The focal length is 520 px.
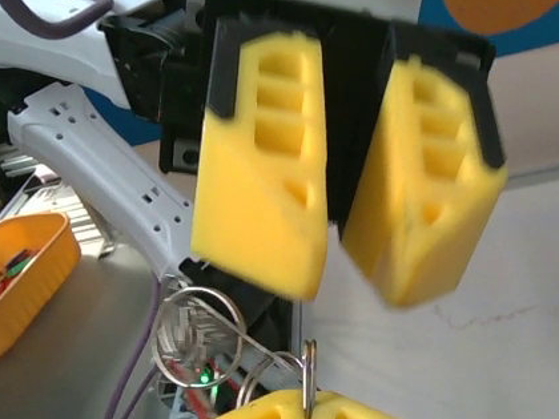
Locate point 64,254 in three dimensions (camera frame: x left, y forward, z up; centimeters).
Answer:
(29.5, 73.0, -6.3)

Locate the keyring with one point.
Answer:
[200, 334]

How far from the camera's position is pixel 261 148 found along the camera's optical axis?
0.108 metres

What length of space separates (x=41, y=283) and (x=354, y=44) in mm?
651

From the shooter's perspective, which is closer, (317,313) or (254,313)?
(254,313)

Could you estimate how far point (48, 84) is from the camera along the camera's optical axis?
0.434 metres

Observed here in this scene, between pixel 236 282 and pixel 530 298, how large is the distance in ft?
0.940

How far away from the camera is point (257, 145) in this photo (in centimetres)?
10.8

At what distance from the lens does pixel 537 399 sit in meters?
0.404

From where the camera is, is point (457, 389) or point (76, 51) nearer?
point (76, 51)

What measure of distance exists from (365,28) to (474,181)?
60 mm

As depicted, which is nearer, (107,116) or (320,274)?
(320,274)

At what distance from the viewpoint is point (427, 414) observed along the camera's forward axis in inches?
16.61

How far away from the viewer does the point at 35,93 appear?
42.5 cm

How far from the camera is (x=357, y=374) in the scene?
47.5 centimetres

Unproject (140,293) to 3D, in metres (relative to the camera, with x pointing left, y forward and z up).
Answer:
(0.175, 0.667, -0.107)

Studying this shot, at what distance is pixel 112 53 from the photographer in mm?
285

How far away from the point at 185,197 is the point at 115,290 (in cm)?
30.7
